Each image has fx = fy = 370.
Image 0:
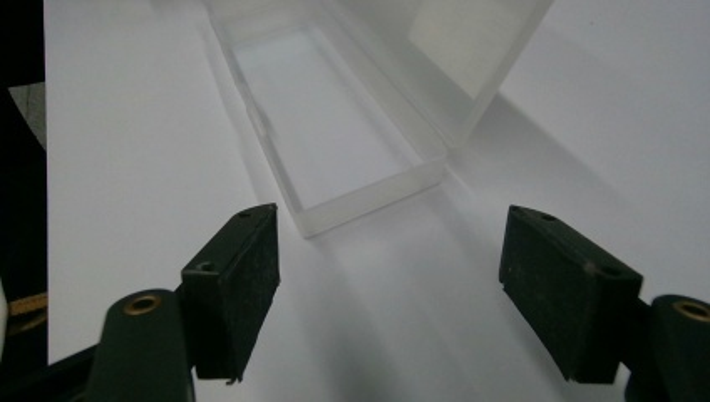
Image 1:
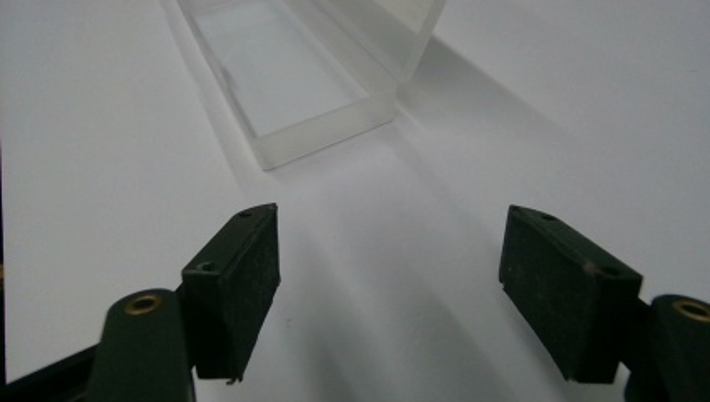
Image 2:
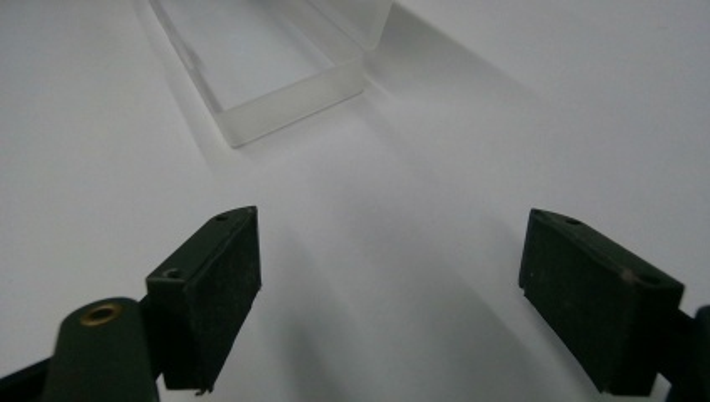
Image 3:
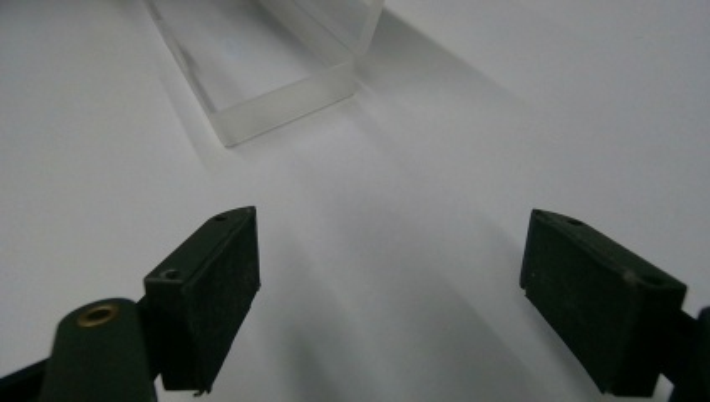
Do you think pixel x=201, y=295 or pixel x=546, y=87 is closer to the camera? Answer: Pixel x=201, y=295
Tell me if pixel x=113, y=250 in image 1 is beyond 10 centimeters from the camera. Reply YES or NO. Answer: YES
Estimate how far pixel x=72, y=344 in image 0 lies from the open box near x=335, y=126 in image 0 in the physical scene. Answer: 14.5 centimeters
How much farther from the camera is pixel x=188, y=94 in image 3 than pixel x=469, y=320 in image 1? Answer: 6.9 centimeters
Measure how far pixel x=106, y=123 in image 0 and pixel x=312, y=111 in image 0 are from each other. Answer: 12.3 centimeters
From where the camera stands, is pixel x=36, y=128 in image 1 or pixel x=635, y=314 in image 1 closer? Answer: Pixel x=635, y=314 in image 1
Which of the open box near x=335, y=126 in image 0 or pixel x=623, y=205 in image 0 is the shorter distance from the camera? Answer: Pixel x=623, y=205 in image 0
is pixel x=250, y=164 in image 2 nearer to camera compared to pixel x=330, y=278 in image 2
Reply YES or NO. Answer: NO
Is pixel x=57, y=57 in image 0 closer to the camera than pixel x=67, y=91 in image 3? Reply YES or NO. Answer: NO
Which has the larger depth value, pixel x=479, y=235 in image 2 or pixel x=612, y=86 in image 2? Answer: Pixel x=612, y=86 in image 2
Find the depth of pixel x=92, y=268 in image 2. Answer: 12.8 centimeters
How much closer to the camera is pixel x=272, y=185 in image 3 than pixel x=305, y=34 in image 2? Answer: 5.7 centimeters
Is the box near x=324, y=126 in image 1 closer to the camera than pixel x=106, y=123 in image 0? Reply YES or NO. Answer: YES
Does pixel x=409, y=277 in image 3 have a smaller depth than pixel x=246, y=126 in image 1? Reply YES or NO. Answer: YES
